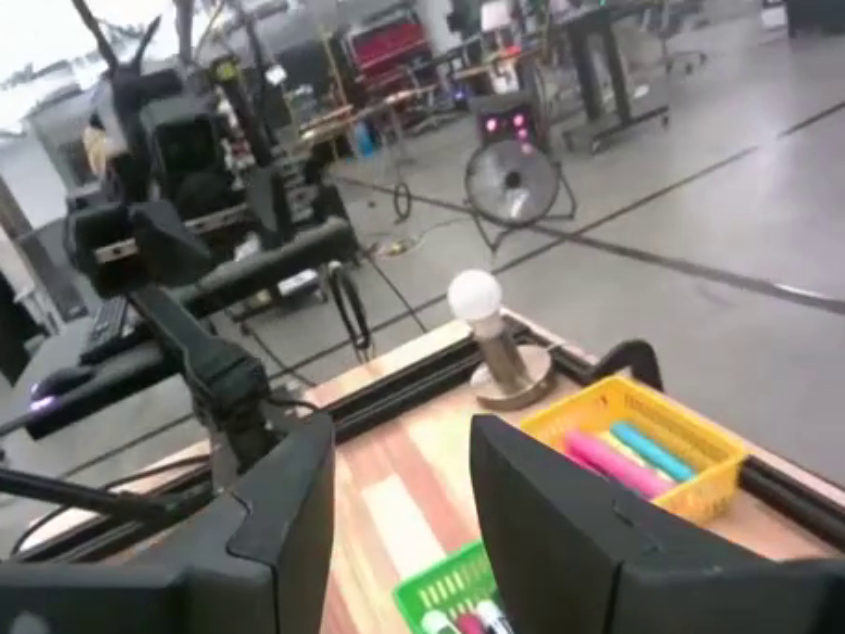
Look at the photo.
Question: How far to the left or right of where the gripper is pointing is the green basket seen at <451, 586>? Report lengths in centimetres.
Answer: 6.7 centimetres to the right

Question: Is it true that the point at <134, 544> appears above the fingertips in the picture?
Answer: no

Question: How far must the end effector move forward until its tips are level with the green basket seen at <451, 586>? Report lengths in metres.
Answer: 0.249 metres

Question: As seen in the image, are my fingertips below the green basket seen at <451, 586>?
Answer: no

